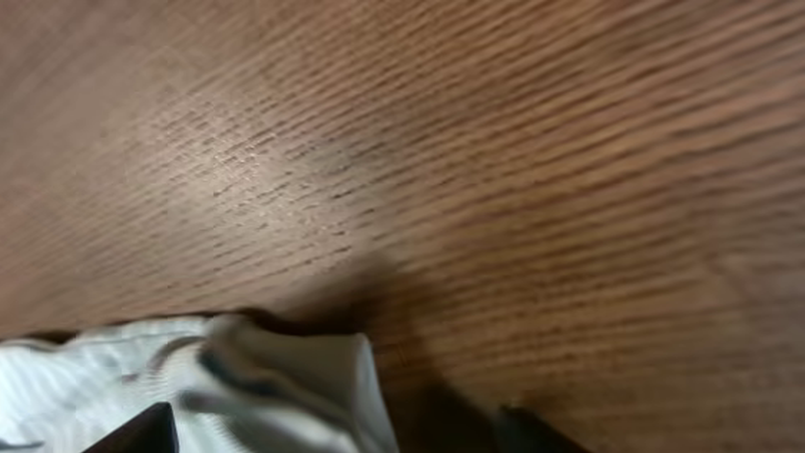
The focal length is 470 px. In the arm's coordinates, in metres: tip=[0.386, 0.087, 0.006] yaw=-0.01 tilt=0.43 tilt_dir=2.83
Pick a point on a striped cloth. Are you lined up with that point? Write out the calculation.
Striped cloth: at (5, 406)
Where the gripper would land: (367, 395)
Error right in the picture ~ -0.152 m
Error up in the picture ~ -0.050 m
Picture right, in the arm's axes = (cos(yaw), sin(yaw)) = (cos(-0.01), sin(-0.01)) = (1.000, -0.010)
Picture up, in the arm's axes = (-sin(yaw), cos(yaw)) = (0.010, 1.000)
Move = error right * picture right + error up * picture up = -0.152 * (1.000, -0.010) + (-0.050) * (0.010, 1.000) = (-0.152, -0.048) m
Target = tip + move = (0.386, 0.087) + (-0.152, -0.048) = (0.234, 0.039) m
Length of the move = sqrt((-0.152)**2 + (-0.048)**2) = 0.159 m
Lined up (within 0.02 m)? 0.159 >= 0.02, so no
